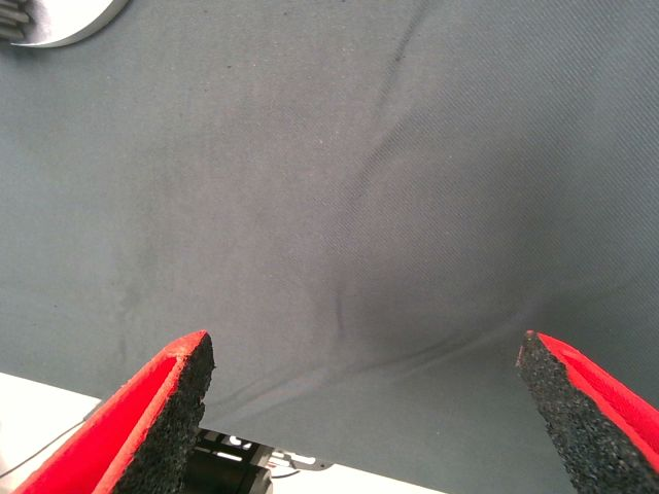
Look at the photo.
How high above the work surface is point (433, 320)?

0 mm

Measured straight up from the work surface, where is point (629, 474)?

115 mm

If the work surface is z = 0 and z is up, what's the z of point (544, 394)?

92 mm

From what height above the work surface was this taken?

172 mm

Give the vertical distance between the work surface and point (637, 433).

111 mm

